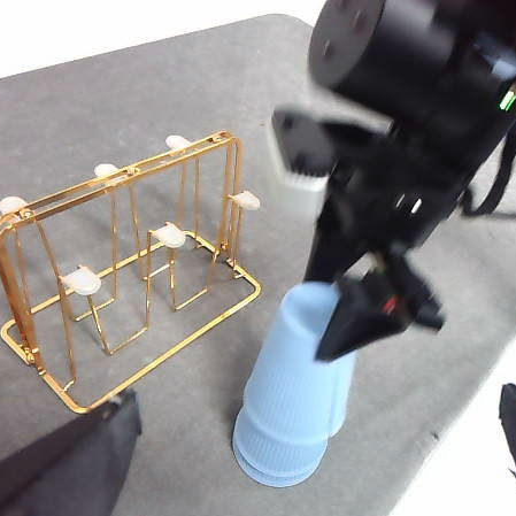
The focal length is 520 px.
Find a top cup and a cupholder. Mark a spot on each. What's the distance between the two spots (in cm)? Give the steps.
Top cup: at (309, 344), depth ≈ 34.5 cm
Cupholder: at (118, 270), depth ≈ 58.5 cm
Gap in the image plane ≈ 22.4 cm
Depth gap = 58.5 - 34.5 = 24.0 cm
Distance = √(gap in the image plane² + depth gap²) = √(22.4² + 24.0²) = 32.8 cm
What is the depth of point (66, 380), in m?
0.49
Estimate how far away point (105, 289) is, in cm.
56.3
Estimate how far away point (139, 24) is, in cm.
92.2
